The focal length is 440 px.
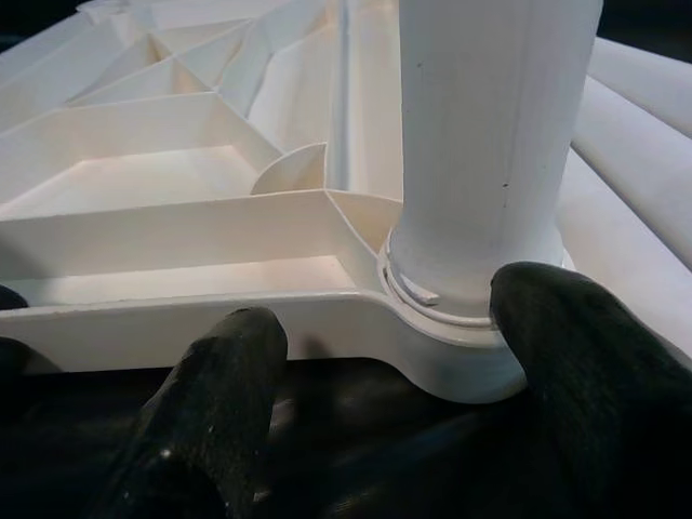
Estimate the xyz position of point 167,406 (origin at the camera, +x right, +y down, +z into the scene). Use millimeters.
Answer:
(-26, 22, 62)

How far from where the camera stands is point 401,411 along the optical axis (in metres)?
0.130

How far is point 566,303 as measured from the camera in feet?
0.240

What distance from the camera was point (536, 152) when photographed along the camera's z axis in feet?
0.280

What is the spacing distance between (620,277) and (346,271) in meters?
0.088

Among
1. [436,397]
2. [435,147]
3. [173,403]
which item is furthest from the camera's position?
[436,397]

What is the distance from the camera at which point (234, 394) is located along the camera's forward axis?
2.75 inches

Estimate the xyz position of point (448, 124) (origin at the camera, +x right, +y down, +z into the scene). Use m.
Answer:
(0.020, -0.025, 0.085)

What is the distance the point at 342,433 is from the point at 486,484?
41mm

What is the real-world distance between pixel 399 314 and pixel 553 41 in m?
0.068

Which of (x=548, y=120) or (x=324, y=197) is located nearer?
(x=548, y=120)

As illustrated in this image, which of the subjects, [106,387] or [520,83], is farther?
[106,387]

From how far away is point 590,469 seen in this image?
0.206 feet

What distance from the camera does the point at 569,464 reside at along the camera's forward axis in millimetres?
68

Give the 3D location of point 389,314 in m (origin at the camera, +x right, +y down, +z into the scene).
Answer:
(0.011, 0.016, 0.115)

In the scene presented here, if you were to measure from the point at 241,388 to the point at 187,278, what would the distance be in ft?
0.353

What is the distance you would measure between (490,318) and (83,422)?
0.124 m

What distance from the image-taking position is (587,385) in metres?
0.064

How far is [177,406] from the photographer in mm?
62

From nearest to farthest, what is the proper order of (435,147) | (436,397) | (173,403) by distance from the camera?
(173,403) < (435,147) < (436,397)

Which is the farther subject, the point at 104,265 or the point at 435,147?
the point at 104,265

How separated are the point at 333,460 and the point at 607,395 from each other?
8.4cm

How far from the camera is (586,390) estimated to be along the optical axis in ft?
0.210
